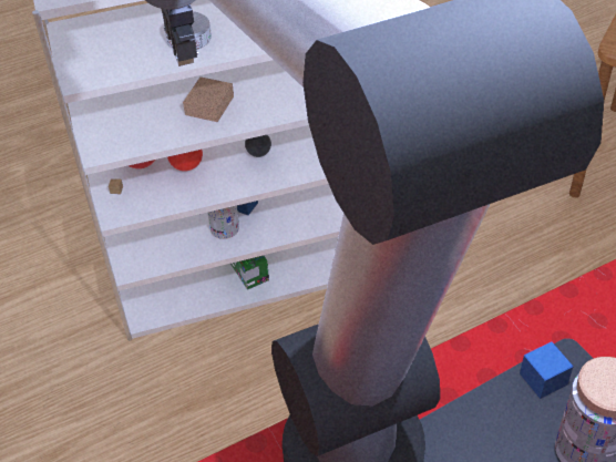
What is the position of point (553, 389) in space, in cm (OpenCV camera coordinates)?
(25.4, 16.4, 97.7)

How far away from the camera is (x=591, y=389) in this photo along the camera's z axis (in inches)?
33.03

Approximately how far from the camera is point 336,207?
85.87 inches

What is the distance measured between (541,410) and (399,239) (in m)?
0.511

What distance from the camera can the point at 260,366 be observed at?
6.966 feet

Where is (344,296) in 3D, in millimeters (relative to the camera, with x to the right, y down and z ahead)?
(24, 44, 631)

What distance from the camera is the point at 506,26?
1.462 ft

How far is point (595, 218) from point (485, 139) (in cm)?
206.2

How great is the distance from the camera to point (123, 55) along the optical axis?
172.7 centimetres

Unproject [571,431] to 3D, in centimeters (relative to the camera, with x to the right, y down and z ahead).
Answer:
(24.6, 18.7, 88.1)

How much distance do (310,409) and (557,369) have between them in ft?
1.036

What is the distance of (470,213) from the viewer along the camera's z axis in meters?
0.507

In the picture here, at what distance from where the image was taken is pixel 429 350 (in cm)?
79.6

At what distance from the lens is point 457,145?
43.1 centimetres

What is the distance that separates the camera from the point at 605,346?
102.1cm
